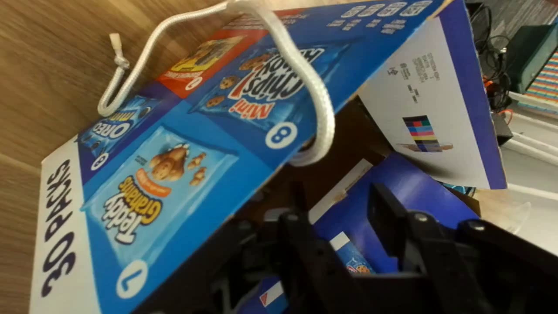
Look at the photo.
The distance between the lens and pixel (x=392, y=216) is 13.8 centimetres.
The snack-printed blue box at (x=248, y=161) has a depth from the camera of 13.5 centimetres.
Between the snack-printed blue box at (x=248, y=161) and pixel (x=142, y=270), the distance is 5.9 centimetres.
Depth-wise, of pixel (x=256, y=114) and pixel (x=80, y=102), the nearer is pixel (x=256, y=114).
